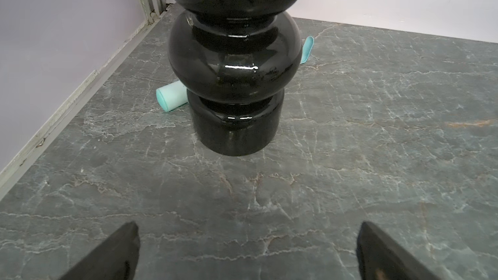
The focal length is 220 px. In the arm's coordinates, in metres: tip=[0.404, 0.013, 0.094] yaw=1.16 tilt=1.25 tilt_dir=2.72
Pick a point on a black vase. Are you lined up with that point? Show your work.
Black vase: pixel (233, 61)
Going straight down, the gripper lands at: (240, 276)
Gap right in the picture ≈ -0.007 m
Gap up in the picture ≈ 0.097 m
Picture right, in the arm's axes = (cos(yaw), sin(yaw)) = (cos(1.16), sin(1.16)) = (0.399, 0.917)
Picture up, in the arm's axes = (-sin(yaw), cos(yaw)) = (-0.917, 0.399)
Move = gap right × picture right + gap up × picture up = -0.007 × (0.399, 0.917) + 0.097 × (-0.917, 0.399) = (-0.092, 0.032) m
Goal = tip + move = (0.404, 0.013) + (-0.092, 0.032) = (0.312, 0.045) m
Distance to move = √((-0.092)² + 0.032²) = 0.097 m
Lined up (within 0.02 m)? 0.097 ≥ 0.02, so no
